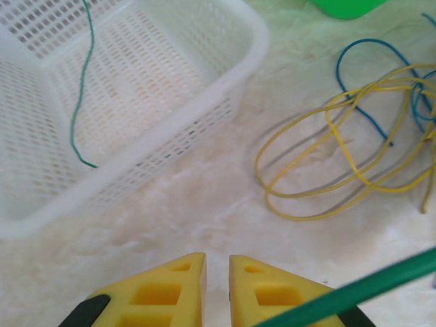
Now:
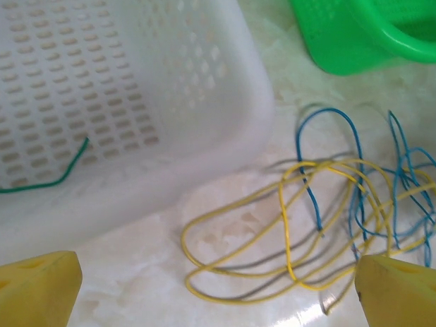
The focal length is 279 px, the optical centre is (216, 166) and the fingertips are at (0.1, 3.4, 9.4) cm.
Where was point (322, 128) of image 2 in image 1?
[361, 61]
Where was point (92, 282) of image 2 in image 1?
[204, 222]
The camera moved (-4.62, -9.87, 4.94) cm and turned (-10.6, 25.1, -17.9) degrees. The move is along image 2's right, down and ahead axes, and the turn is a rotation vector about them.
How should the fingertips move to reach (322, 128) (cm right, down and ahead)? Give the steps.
Same point in image 1: (361, 61)
Lens distortion: small
Without the rotation = (361, 61) rotated by (10.6, -25.1, 17.9) degrees = (264, 47)
Shift in y = 47 − 128 = -81 px
Pixels from centre = 47 − 166 = -119 px
Depth = (focal length × move down − pixels from centre × move ahead) / shift = (279 × (-9.87) − (-119) × 4.94) / (-81) = (-2753.73 − (-587.86)) / (-81) = -2165.87 / (-81) = 26.7 cm
Right of the camera ≈ 10.3 cm
Down from the camera ≈ -3.7 cm
Offset = (right, down, depth) − fingertips = (10.3, -3.7, 26.7) − (0.1, 3.4, 9.4) = (10.2, -7.1, 17.3) cm
Would closing now pinch that exact spot? no
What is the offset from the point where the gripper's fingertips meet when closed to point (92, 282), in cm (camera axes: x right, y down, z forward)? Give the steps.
Same point in image 1: (204, 222)
Lens distortion: small
Without the rotation = (204, 222) rotated by (10.6, -25.1, 17.9) degrees = (63, 146)
Shift in y = 146 − 282 = -136 px
Pixels from centre = 146 − 166 = -20 px
Depth = (focal length × move down − pixels from centre × move ahead) / shift = (279 × (-9.87) − (-20) × 4.94) / (-136) = (-2753.73 − (-98.8)) / (-136) = -2654.93 / (-136) = 19.5 cm
Right of the camera ≈ -8.8 cm
Down from the camera ≈ 8.2 cm
Offset = (right, down, depth) − fingertips = (-8.8, 8.2, 19.5) − (0.1, 3.4, 9.4) = (-8.9, 4.8, 10.1) cm
Would closing now pinch that exact spot? no
